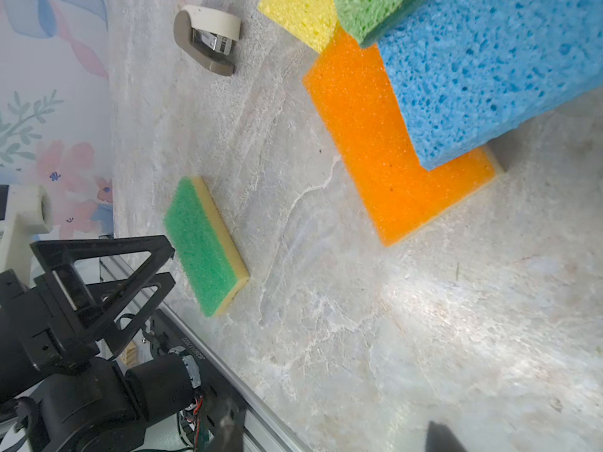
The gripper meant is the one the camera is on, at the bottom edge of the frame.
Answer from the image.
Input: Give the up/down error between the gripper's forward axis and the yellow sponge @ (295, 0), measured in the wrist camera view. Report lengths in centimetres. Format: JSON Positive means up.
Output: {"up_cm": 11.6}
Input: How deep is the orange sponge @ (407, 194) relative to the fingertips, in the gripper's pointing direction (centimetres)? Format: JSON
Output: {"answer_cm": 11.7}
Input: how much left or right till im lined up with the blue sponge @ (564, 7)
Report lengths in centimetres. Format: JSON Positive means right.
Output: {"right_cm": 8.7}
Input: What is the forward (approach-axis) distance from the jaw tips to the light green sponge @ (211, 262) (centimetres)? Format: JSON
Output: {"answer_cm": 23.0}
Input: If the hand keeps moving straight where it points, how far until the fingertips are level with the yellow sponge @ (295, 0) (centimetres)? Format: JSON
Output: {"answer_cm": 20.5}
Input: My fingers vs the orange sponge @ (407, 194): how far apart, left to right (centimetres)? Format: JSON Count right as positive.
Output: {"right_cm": 4.2}
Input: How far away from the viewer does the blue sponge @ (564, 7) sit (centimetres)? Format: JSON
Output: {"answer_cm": 13.0}
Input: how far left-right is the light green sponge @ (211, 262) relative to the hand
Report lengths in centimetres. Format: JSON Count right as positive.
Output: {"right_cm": -11.1}
